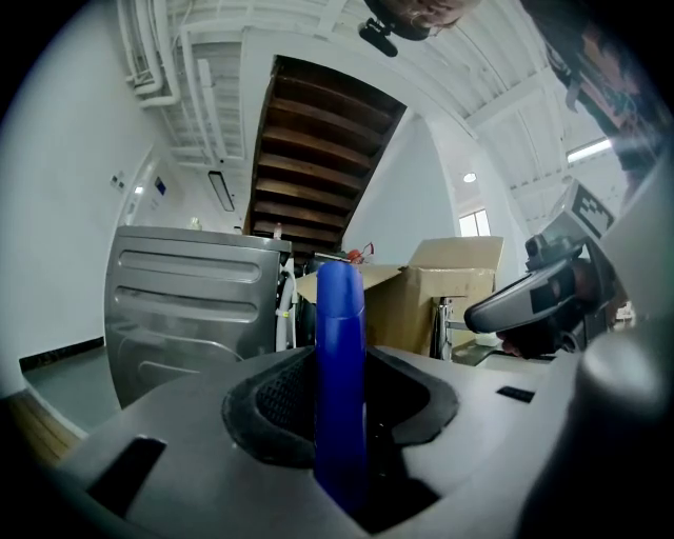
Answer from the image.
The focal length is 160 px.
**Question:** Depth estimate for the blue container @ (339,359), please.
[1] 0.186 m
[2] 0.120 m
[3] 0.078 m
**Answer:** 3

**Question:** Depth estimate for the spot at pixel (333,313), please.
[1] 0.157 m
[2] 0.084 m
**Answer:** 2

**Question:** Depth estimate for the spot at pixel (434,304), please.
[1] 1.614 m
[2] 0.376 m
[3] 0.779 m
[4] 3.344 m
**Answer:** 2

**Question:** Depth estimate for the spot at pixel (316,239), please.
[1] 0.232 m
[2] 0.487 m
[3] 2.159 m
[4] 1.026 m
**Answer:** 3

**Question:** Depth estimate for the spot at pixel (431,172), please.
[1] 0.518 m
[2] 1.030 m
[3] 0.260 m
**Answer:** 2

